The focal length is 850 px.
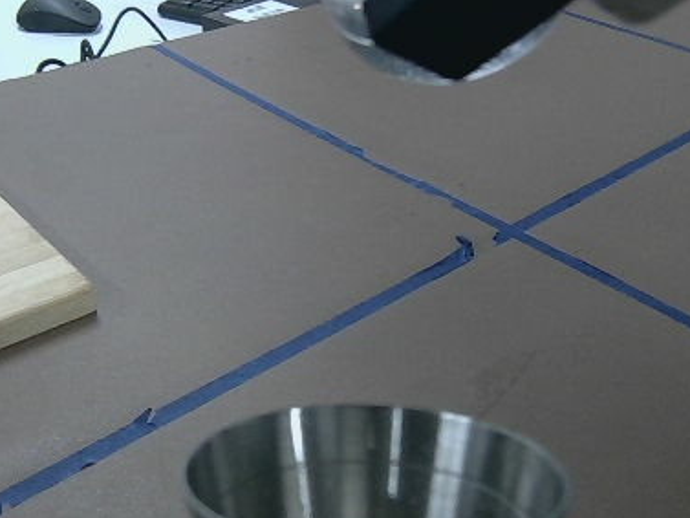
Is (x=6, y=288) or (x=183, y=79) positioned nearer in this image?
(x=6, y=288)

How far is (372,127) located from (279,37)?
0.668ft

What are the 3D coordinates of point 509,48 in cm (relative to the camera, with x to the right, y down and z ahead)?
(2.9, -3.7, 15.3)

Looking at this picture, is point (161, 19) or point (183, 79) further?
point (161, 19)

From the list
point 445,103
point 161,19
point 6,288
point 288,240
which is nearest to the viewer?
point 6,288

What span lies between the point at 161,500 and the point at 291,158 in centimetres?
31.1

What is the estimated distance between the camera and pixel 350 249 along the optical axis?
0.501m

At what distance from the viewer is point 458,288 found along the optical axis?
47.5 cm

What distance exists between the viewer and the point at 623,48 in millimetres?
820

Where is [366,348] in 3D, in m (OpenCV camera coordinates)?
(0.011, 0.045, 0.425)

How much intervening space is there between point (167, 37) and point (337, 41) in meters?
0.365

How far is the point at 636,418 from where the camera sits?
39.6 cm

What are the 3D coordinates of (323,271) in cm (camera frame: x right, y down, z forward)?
(-1.3, 0.7, 48.0)

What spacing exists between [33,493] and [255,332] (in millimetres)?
138

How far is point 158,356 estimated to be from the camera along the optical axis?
410mm

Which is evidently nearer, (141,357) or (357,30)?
(357,30)

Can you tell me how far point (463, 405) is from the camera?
1.297ft

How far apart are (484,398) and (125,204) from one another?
26.0 centimetres

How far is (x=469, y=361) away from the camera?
422mm

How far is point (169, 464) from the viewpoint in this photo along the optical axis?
352 mm

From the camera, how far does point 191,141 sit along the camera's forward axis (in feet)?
1.994

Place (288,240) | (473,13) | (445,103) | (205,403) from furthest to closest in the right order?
(445,103) → (288,240) → (205,403) → (473,13)

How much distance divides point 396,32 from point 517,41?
0.021 meters
